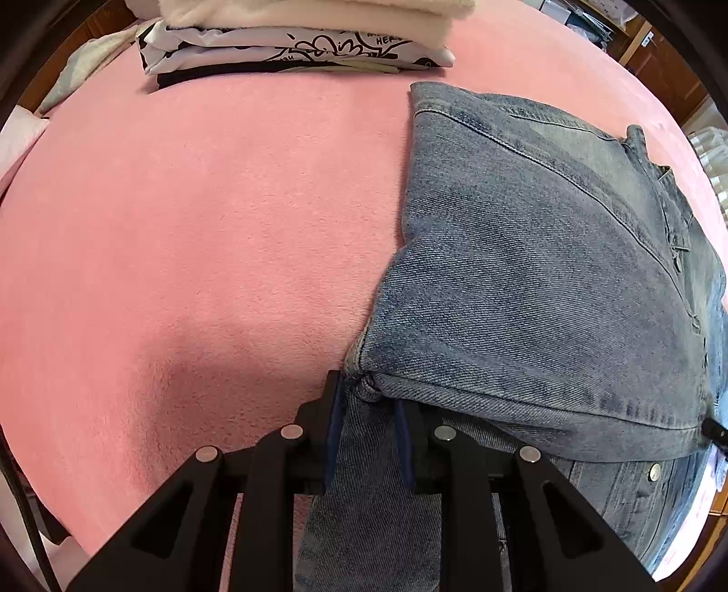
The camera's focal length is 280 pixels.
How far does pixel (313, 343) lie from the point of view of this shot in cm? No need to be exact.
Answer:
12 cm
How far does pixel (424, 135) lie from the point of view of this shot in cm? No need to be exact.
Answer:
15 cm
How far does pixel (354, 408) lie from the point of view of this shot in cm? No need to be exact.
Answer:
11 cm
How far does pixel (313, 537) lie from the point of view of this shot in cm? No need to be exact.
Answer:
9 cm
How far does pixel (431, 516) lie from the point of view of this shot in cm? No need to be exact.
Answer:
9 cm
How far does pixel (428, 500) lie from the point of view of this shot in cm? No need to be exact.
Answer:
9 cm
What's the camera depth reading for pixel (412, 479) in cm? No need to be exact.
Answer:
7 cm
